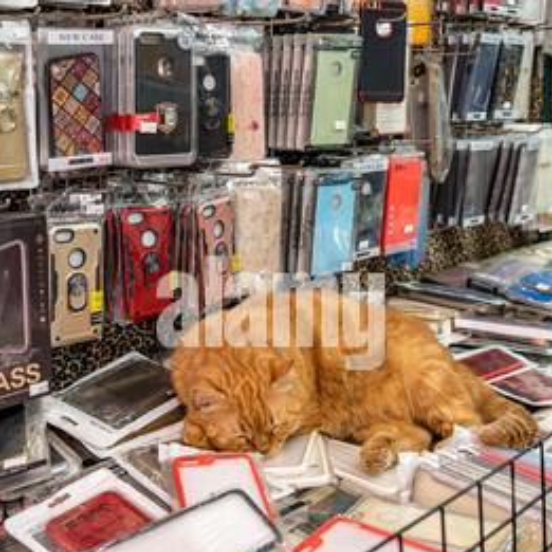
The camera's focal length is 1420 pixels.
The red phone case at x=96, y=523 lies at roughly 1.41 m from the camera.
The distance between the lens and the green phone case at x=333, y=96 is 1.88 m.
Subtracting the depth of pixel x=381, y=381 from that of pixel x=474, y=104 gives 0.59 m.
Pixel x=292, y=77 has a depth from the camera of 1.83 m.
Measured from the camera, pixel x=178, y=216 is 1.70 m away.
